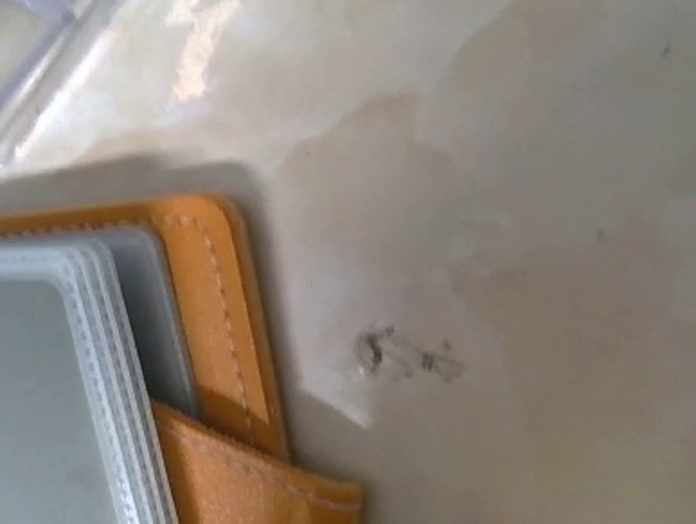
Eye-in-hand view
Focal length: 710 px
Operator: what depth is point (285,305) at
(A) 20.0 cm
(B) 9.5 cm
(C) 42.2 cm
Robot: (B)
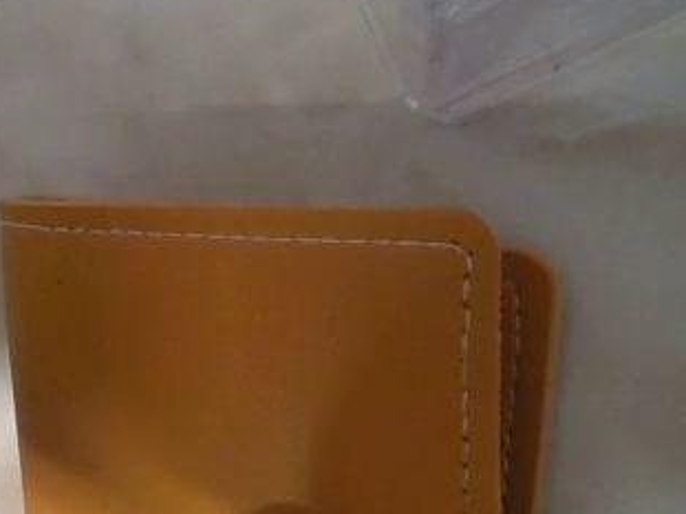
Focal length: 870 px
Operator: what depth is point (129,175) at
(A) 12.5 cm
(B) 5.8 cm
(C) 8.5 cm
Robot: (A)
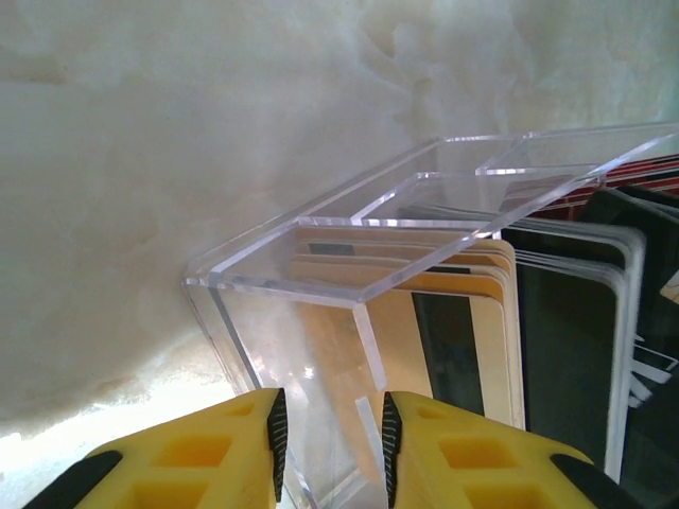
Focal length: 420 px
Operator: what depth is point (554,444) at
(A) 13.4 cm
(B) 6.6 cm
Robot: (B)
